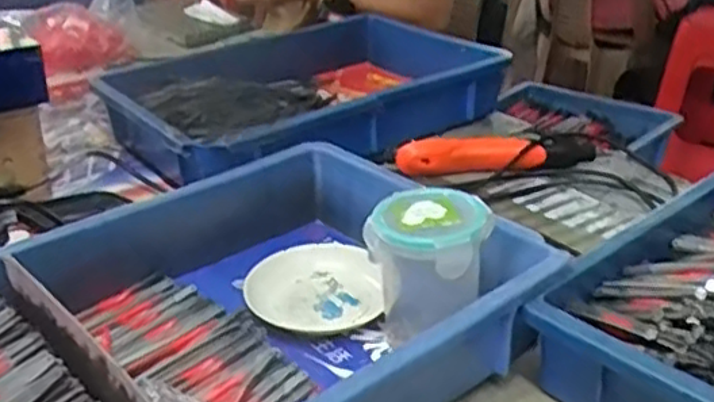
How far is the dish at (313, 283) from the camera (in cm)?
64.0
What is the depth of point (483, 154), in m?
0.824
